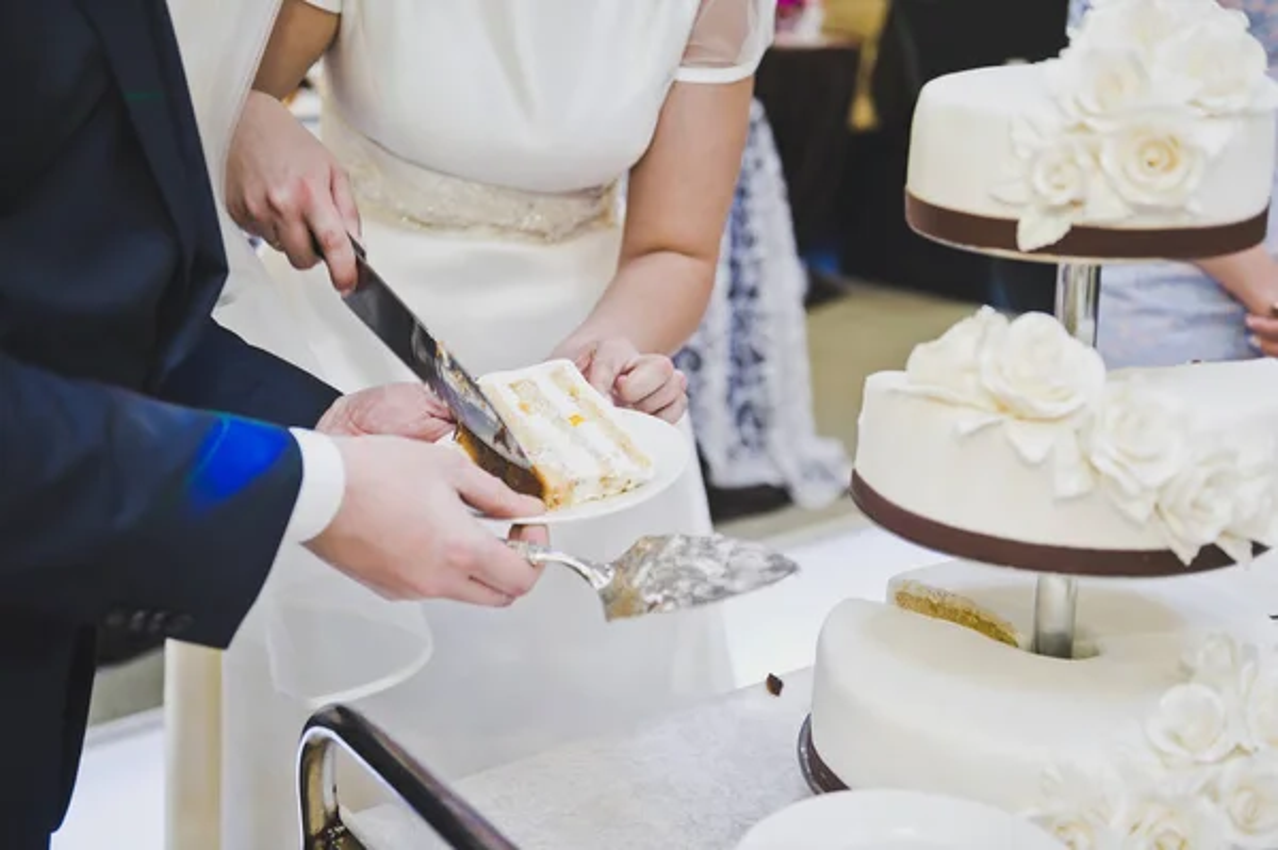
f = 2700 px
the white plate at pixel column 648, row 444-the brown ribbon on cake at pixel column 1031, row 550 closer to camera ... the brown ribbon on cake
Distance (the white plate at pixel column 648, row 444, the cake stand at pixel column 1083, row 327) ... 1 foot
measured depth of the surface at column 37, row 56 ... 5 feet
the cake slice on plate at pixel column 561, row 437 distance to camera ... 6 feet
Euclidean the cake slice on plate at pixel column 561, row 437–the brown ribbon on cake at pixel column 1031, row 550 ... 1 foot
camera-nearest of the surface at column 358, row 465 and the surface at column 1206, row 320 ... the surface at column 358, row 465
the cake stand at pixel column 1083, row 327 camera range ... 5 feet
